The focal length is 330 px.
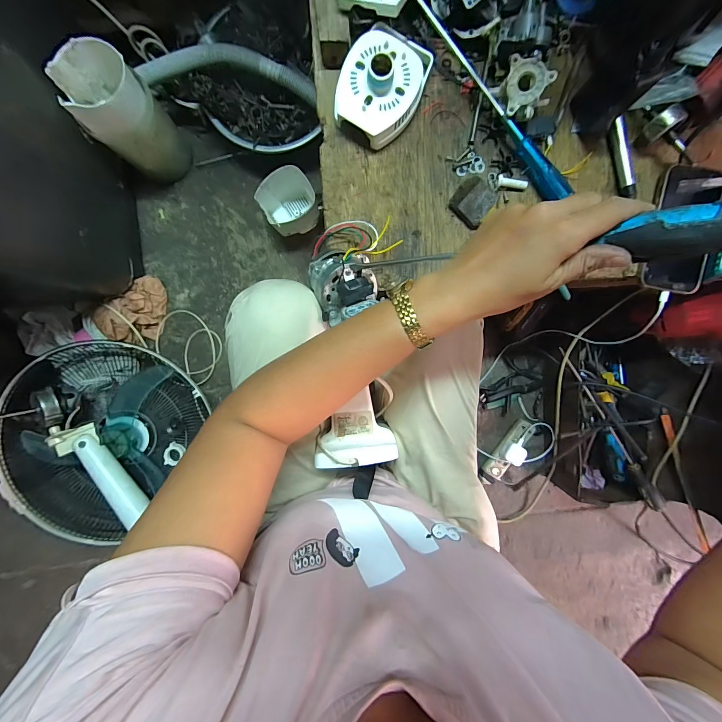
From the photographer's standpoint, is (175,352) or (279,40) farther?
(175,352)

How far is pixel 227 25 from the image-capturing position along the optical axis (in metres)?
0.638

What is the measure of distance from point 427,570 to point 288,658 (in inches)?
4.83

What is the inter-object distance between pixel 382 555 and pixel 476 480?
0.798 feet

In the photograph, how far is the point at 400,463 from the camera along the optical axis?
0.454 meters

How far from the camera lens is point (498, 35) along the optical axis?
16.59 inches

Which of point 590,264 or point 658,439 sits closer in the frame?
point 590,264

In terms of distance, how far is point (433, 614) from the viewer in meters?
0.223

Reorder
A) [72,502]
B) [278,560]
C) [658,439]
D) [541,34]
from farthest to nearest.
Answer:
[72,502] > [658,439] > [541,34] > [278,560]

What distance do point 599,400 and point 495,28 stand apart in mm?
642

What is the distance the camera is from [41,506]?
730 mm

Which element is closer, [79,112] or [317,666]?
[317,666]

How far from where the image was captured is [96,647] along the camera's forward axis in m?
0.150

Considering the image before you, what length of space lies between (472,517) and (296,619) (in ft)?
1.037

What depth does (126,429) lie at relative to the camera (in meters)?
0.724

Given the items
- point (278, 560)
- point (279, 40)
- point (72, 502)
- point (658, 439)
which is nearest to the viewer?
point (278, 560)

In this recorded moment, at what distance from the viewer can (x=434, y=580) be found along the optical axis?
0.808 ft

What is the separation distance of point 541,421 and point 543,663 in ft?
2.164

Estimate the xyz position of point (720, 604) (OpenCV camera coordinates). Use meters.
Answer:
(0.309, 0.209, 0.280)

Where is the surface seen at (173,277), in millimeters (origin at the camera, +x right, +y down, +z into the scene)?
(-448, -199, 777)

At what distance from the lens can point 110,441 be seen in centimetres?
71.4

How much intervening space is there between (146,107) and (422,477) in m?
0.791

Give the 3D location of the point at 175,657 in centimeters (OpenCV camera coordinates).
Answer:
(-8.8, 14.1, 15.5)
